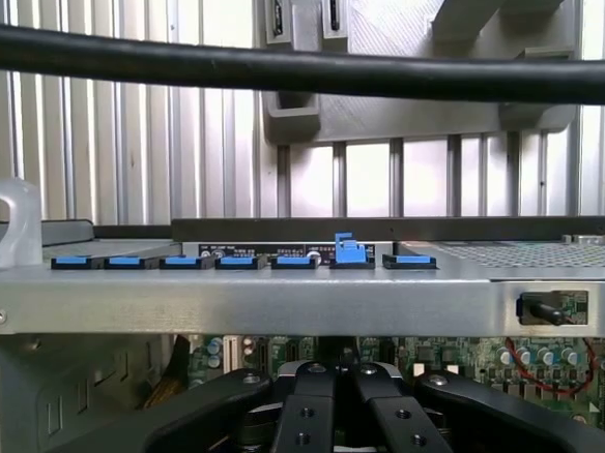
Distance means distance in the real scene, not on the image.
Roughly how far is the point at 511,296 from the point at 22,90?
0.348 metres

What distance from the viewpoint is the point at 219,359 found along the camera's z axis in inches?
10.64

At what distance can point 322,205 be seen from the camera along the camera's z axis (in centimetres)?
28.8

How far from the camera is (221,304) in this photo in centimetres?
12.0

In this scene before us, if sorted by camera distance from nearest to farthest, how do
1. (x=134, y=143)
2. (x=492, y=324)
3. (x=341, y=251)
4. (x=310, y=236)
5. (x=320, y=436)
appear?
(x=320, y=436) < (x=492, y=324) < (x=341, y=251) < (x=310, y=236) < (x=134, y=143)

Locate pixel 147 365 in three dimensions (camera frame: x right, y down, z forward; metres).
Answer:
(-0.093, 0.084, 0.241)

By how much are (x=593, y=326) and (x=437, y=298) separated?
0.045m

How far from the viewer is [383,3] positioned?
0.276 m

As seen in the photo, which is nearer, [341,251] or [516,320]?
[516,320]

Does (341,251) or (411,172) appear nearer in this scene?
(341,251)

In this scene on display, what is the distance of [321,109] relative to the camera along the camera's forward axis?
0.929ft

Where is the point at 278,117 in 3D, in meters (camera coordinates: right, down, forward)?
(-0.015, -0.066, 0.249)

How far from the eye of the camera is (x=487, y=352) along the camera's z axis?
0.264 m

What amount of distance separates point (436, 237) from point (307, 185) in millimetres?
95

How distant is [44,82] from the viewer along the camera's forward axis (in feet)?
0.986

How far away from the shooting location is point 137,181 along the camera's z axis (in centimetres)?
29.6

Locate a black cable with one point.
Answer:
(303,71)

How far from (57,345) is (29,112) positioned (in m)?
0.221
